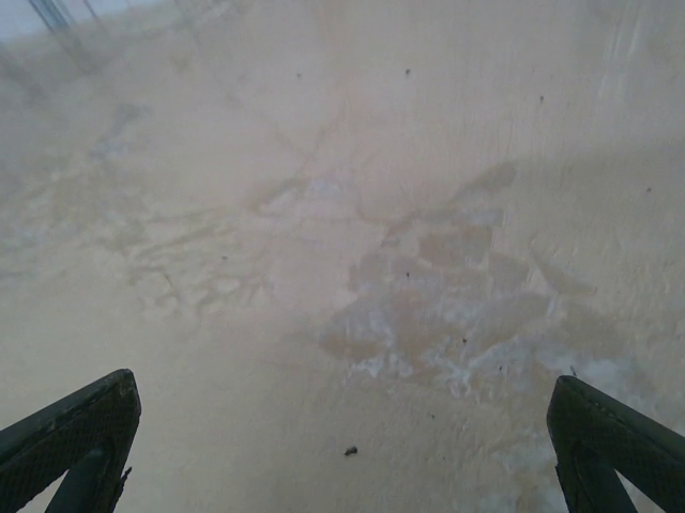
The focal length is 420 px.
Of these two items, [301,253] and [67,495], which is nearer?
[67,495]

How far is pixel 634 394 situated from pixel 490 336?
0.043 metres

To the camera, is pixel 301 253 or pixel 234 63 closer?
pixel 301 253

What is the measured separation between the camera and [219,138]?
0.247 m

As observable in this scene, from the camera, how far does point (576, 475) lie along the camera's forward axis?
8.3cm

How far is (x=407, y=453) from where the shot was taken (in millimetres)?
127

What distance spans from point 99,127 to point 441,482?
296 mm

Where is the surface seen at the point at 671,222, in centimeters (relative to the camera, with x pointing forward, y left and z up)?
(15.5, -12.3, 1.2)

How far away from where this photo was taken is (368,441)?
0.430 ft

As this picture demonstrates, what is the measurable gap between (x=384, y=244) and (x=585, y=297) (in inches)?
2.98

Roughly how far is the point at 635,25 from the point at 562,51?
0.140 feet

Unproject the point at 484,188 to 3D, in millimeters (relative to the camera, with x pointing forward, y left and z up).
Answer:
(183, -63, 28)

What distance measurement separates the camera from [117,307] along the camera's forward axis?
18.5cm

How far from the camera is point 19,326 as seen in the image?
19.1 centimetres

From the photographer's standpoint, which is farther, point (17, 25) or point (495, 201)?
point (17, 25)

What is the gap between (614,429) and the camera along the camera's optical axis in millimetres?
72

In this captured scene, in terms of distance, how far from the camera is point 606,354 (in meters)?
0.132

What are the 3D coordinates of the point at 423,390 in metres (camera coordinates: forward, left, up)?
(0.137, -0.027, -0.045)

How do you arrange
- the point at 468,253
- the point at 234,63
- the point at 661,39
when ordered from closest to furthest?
the point at 468,253 → the point at 661,39 → the point at 234,63

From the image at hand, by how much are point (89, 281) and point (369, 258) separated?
13.4 cm

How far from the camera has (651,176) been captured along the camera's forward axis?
168 mm

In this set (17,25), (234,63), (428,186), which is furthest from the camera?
(17,25)

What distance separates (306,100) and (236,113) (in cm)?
4.5
